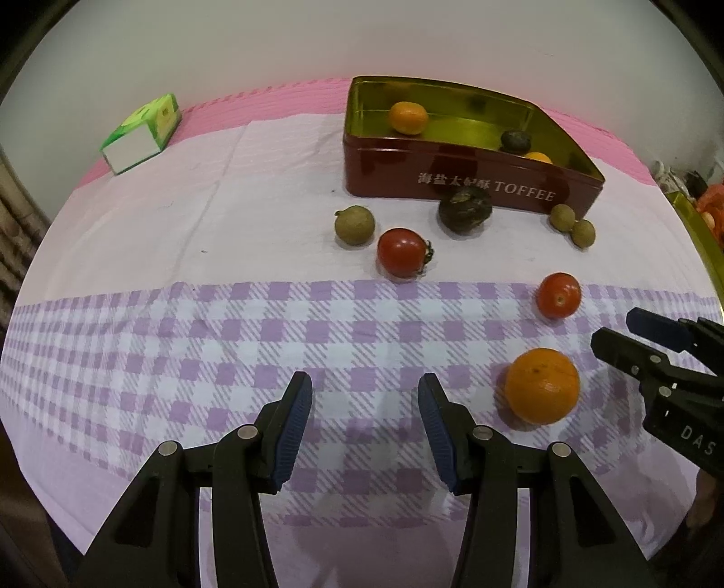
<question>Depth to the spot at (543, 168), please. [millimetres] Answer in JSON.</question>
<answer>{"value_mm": 160}</answer>
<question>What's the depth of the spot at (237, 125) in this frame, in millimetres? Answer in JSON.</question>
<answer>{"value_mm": 281}</answer>
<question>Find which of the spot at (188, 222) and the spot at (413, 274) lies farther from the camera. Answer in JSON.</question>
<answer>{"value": "spot at (188, 222)"}</answer>
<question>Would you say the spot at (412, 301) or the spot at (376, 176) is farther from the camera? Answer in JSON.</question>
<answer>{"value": "spot at (376, 176)"}</answer>
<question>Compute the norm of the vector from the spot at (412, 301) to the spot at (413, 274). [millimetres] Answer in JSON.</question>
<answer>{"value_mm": 19}</answer>
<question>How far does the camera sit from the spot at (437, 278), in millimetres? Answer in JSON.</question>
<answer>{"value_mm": 168}</answer>
